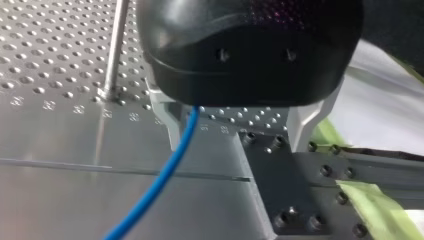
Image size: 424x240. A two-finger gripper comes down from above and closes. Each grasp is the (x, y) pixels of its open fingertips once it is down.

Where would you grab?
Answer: [[141, 158], [190, 191]]

